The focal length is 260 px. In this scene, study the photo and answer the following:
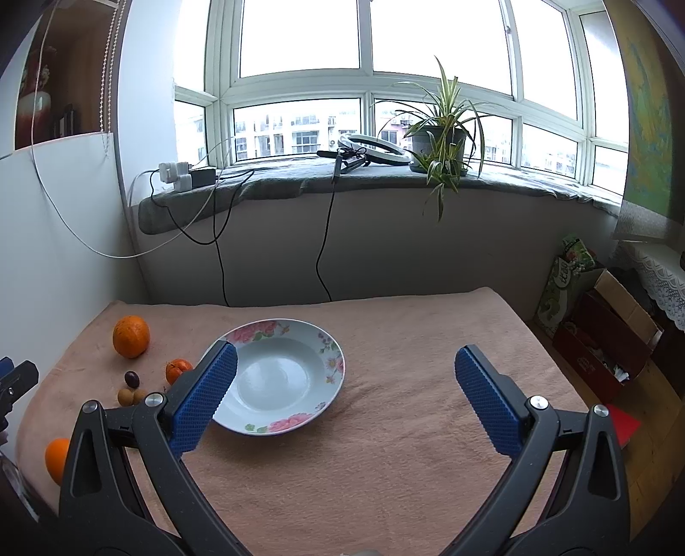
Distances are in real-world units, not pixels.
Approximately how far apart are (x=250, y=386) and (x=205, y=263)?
1.202 ft

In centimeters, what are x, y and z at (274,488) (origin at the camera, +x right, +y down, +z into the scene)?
(-6.3, 19.7, 17.1)

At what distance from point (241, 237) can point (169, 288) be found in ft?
0.878

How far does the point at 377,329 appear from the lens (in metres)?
0.381

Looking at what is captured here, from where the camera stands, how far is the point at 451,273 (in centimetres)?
60.6

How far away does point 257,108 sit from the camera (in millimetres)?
1067

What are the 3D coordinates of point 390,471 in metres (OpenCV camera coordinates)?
(0.042, 0.185, 0.188)

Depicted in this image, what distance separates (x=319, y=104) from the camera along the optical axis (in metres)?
1.086

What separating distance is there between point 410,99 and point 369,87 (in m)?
0.214

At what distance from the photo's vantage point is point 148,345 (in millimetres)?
333

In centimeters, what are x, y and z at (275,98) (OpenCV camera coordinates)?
(-32.8, -81.3, 102.4)

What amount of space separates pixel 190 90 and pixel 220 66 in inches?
14.09

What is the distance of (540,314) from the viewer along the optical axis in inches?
26.99

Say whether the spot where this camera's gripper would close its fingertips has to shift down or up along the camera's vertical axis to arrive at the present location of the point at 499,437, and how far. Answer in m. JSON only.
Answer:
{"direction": "down", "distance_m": 0.018}

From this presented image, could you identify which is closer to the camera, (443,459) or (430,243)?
(443,459)

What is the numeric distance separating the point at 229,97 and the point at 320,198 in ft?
3.189

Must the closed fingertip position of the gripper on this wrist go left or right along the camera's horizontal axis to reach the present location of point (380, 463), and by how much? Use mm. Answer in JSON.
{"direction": "right", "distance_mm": 32}

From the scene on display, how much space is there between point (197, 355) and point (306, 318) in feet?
0.595

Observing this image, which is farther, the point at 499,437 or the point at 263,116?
the point at 263,116

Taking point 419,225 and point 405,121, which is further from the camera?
point 405,121

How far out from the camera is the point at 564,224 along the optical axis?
1.856 ft

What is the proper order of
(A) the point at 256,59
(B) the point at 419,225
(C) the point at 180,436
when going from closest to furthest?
1. (C) the point at 180,436
2. (B) the point at 419,225
3. (A) the point at 256,59

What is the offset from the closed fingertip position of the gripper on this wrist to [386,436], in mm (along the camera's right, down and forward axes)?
(42, 130, 96)

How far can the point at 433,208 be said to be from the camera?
534 millimetres

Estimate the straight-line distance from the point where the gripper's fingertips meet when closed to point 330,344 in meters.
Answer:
0.196

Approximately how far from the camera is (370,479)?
181mm

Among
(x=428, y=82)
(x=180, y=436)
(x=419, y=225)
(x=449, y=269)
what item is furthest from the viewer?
(x=428, y=82)
